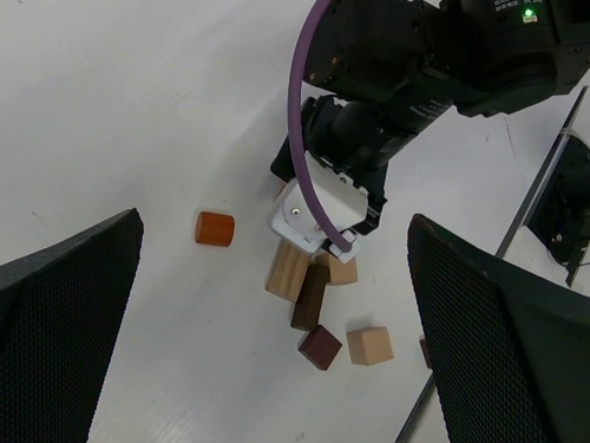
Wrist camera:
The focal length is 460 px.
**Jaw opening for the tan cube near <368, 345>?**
3.9 cm

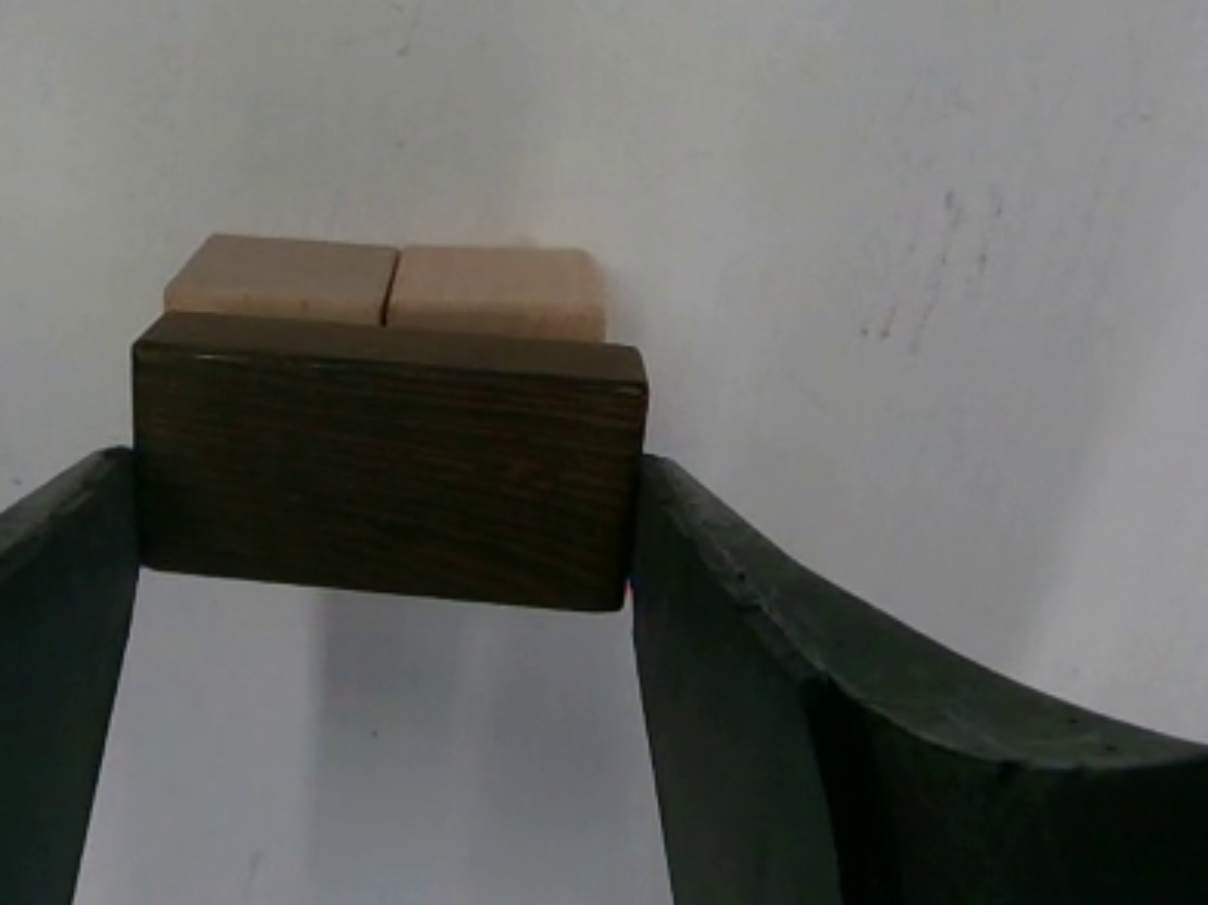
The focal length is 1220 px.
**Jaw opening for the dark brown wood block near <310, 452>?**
3.1 cm

